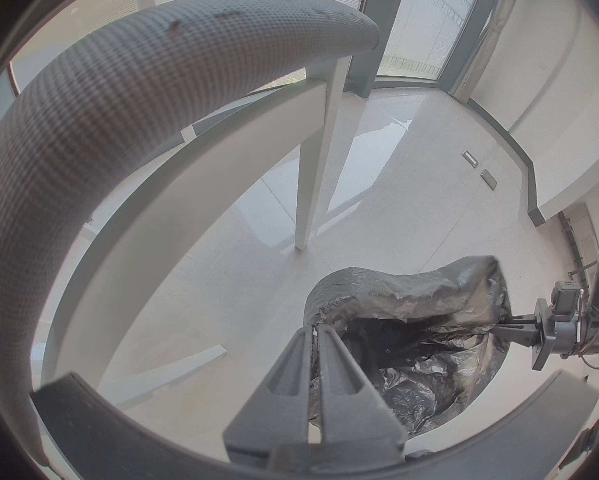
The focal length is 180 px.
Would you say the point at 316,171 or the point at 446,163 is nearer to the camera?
the point at 316,171

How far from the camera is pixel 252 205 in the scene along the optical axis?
50.5cm

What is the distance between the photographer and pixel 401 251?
48.2 centimetres

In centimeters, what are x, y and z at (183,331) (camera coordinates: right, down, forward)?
(-29.0, 22.8, 37.1)

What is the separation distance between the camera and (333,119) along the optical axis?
14.5 centimetres

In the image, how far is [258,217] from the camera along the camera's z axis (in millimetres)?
493

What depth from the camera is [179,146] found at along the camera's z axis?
0.577 metres

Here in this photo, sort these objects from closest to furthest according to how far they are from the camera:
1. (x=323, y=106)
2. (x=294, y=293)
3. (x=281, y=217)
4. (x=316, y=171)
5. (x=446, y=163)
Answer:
(x=323, y=106) < (x=316, y=171) < (x=294, y=293) < (x=281, y=217) < (x=446, y=163)

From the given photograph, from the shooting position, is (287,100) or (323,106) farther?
(323,106)

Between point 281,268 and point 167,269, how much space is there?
0.369 metres

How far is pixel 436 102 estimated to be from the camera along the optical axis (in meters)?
0.978

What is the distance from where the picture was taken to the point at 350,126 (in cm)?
68.3

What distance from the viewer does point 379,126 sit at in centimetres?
70.9

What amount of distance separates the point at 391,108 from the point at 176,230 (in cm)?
120.9

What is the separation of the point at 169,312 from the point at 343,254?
19.12 inches

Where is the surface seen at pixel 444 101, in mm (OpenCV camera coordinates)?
(1326, -1274, 1043)

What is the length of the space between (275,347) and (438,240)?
595 millimetres

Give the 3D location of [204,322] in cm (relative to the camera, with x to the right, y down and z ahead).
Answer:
(-23.4, 20.1, 38.5)

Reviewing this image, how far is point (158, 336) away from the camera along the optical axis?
35.7 cm

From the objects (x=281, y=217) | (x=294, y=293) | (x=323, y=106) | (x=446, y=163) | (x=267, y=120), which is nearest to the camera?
(x=267, y=120)

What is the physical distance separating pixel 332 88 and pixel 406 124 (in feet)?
3.252

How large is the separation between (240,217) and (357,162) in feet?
1.493

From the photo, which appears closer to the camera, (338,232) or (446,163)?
(338,232)
